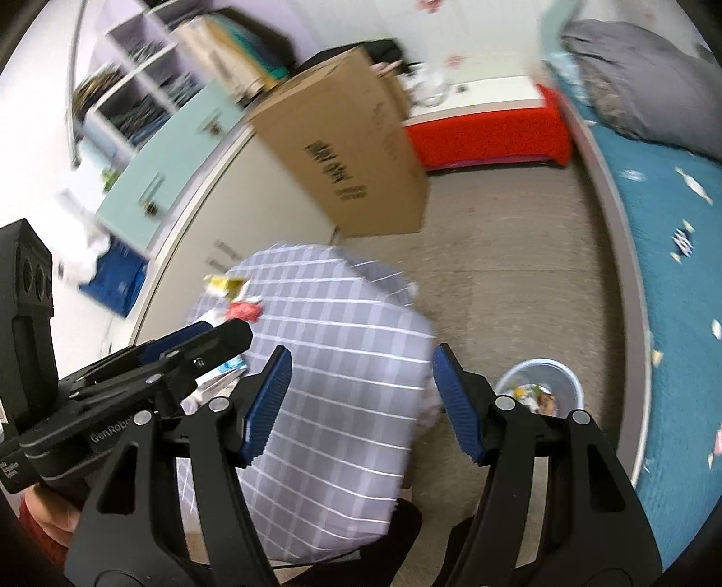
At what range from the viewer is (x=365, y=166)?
1040 millimetres

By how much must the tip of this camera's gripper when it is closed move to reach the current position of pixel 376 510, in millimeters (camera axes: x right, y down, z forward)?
(13, 212, 92)

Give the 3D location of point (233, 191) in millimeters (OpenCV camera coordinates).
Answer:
(-490, -331, 938)

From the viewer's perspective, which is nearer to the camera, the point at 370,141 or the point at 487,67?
the point at 370,141

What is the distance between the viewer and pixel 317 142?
96.1cm

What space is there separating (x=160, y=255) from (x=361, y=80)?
950mm

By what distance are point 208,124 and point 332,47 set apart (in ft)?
2.626

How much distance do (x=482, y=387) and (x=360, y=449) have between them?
0.240 m

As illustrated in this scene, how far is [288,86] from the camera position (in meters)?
0.875

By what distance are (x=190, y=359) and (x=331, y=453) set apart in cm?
24.6

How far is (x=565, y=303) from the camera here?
0.820m

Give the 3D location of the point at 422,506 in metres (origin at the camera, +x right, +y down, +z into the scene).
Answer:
(0.202, 0.784, 0.701)

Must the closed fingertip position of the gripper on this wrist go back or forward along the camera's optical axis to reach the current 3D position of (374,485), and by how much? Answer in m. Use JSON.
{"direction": "forward", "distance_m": 0.107}

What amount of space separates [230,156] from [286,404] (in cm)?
95.2

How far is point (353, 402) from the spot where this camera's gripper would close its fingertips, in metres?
0.201

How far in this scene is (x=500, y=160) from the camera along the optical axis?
3.826 feet

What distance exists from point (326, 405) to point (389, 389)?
84 millimetres

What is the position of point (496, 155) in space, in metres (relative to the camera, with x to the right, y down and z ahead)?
(0.648, -0.601, 1.148)

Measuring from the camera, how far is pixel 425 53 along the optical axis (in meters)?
1.055

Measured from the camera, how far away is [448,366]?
0.099 meters

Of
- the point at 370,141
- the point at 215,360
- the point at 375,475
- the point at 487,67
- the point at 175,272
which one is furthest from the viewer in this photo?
the point at 487,67

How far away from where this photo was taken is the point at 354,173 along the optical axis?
1084 mm

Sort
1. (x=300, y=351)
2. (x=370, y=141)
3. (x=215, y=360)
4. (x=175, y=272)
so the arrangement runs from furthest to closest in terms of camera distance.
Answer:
(x=370, y=141)
(x=175, y=272)
(x=300, y=351)
(x=215, y=360)

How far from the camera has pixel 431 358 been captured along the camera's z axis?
297 mm

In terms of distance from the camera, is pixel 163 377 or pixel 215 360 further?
pixel 215 360

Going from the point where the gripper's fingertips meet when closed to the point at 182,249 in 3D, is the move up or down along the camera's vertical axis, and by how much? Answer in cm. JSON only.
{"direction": "up", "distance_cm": 13.1}

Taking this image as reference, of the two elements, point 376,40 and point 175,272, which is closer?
point 175,272
